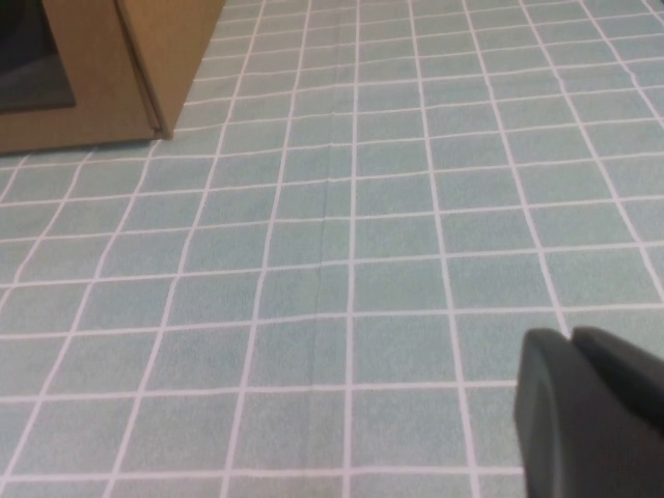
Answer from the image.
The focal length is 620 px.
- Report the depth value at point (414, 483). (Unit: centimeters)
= 23.4
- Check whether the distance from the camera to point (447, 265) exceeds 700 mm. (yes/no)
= No.
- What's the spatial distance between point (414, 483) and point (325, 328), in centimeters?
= 8.6
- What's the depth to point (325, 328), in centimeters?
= 29.5
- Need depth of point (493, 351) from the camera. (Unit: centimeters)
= 27.4
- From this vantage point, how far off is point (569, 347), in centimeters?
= 10.3
